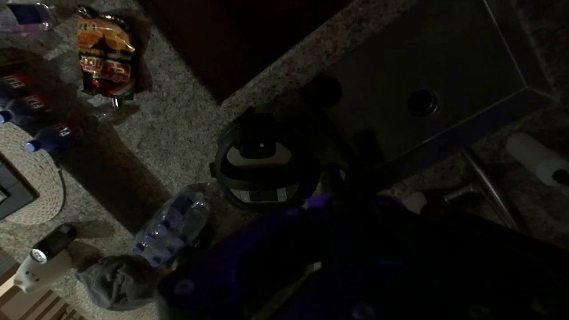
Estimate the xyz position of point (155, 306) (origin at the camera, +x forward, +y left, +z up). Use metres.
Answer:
(0.077, 0.031, -0.034)

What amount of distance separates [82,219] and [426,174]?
1.039 metres

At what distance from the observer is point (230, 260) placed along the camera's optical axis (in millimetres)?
95

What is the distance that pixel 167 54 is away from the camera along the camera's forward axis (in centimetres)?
85.5

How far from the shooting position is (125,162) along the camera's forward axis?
101.9cm

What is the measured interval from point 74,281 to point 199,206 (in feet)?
1.831

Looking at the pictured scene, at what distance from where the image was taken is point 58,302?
1.350m

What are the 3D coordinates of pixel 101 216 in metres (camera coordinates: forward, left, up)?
(0.992, 0.564, -0.171)

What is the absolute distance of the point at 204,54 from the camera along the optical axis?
989 millimetres

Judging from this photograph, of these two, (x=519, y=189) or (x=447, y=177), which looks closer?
(x=519, y=189)

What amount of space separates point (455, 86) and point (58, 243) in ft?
4.101

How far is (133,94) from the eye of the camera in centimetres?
91.6

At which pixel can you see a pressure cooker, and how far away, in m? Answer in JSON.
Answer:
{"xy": [262, 178], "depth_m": 0.686}

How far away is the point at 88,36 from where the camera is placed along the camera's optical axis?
0.827 m

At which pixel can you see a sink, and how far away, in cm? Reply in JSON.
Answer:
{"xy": [382, 115], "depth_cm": 100.6}

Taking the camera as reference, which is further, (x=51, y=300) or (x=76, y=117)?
(x=51, y=300)

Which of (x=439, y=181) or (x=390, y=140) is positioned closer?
(x=439, y=181)

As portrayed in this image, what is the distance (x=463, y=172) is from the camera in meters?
0.891

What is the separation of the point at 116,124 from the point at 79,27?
0.886ft
